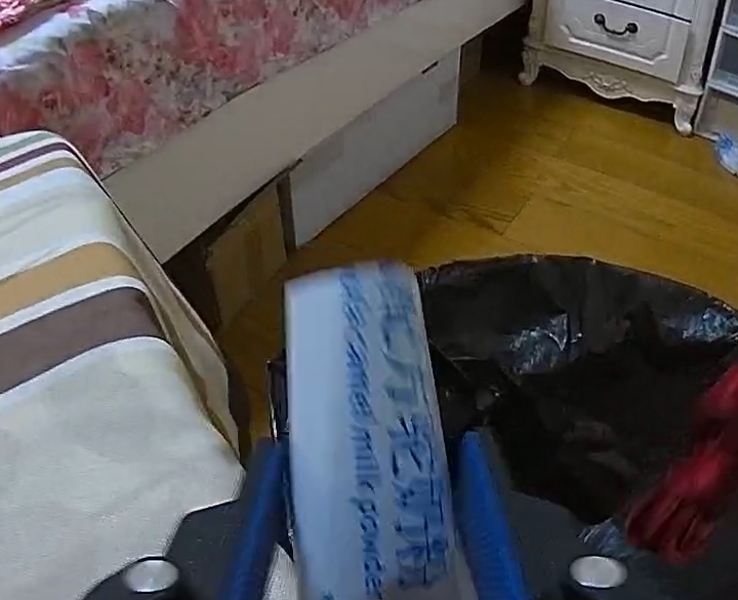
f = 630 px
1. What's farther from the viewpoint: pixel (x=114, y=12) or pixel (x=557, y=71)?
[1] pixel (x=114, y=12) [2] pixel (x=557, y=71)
[2]
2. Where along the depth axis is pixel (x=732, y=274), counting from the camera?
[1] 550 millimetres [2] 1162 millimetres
[2]
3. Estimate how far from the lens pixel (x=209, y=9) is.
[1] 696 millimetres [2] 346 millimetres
[1]
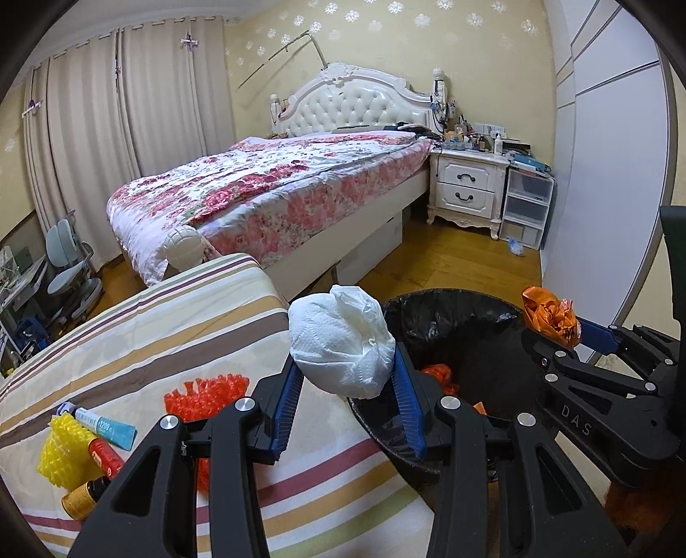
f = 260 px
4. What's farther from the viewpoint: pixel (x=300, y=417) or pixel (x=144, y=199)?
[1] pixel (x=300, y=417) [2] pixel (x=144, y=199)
[2]
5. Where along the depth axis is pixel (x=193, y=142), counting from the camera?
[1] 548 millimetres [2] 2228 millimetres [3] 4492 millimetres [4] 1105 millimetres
[2]
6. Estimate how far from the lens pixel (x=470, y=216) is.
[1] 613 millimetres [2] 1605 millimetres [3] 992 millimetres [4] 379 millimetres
[2]
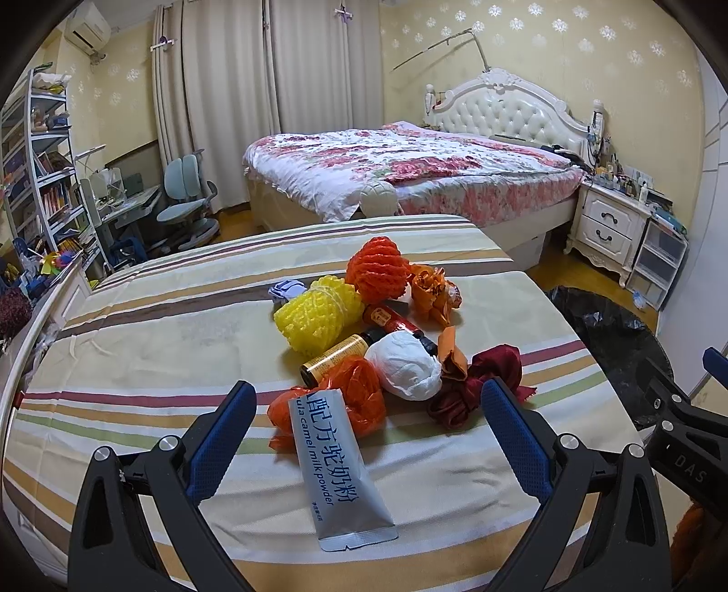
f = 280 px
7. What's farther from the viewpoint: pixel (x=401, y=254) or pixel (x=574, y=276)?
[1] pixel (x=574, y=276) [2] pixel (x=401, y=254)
[1]
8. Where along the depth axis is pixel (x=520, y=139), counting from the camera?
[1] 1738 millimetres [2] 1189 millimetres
[1]
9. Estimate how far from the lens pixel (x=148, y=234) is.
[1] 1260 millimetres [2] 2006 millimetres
[2]
